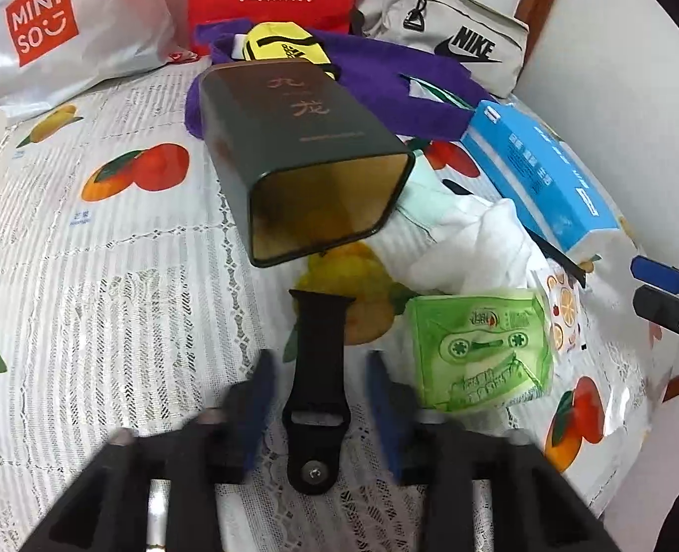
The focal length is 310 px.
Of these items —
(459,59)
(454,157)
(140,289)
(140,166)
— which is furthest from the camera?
(459,59)

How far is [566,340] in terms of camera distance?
0.496 feet

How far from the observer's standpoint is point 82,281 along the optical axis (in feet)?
0.399

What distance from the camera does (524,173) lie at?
208 millimetres

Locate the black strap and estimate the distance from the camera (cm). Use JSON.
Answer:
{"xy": [318, 384], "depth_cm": 12.0}

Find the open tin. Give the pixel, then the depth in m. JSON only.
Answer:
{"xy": [310, 165], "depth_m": 0.109}

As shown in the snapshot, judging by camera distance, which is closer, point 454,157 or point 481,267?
point 481,267

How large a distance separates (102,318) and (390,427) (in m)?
0.138

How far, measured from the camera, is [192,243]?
0.149 meters

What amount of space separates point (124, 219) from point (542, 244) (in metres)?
0.277

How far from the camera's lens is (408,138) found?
0.251 metres

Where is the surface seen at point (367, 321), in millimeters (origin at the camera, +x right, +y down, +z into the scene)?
(14, 22, 147)

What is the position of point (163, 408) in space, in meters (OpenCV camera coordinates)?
(-0.073, 0.056, 0.104)

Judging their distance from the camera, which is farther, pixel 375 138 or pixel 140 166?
pixel 140 166

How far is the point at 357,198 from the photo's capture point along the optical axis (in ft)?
0.460

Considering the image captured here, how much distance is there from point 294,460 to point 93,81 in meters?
0.401

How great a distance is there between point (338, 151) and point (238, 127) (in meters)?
0.045

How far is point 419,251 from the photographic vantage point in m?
0.180

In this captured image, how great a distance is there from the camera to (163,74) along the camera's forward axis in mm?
251
